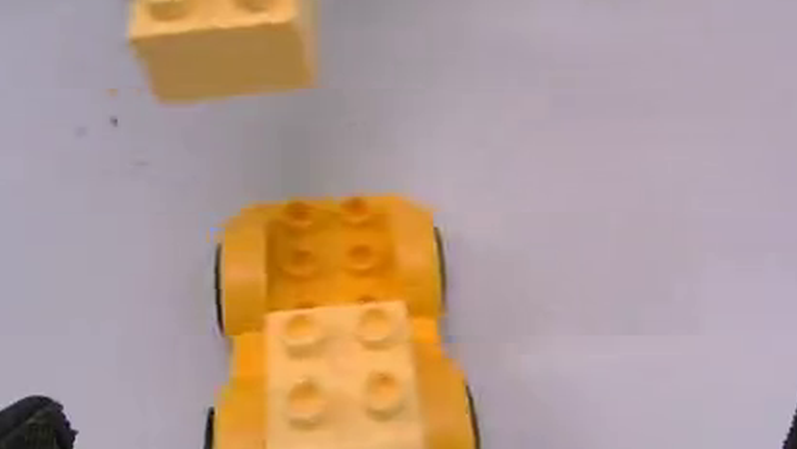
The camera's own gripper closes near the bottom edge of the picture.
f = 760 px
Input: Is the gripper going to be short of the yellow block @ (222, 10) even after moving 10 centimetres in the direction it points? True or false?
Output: False
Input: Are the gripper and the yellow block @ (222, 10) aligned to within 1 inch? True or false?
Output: False
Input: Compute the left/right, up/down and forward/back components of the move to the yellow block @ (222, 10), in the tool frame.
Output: Left 4.0 centimetres, then up 3.6 centimetres, then forward 7.1 centimetres
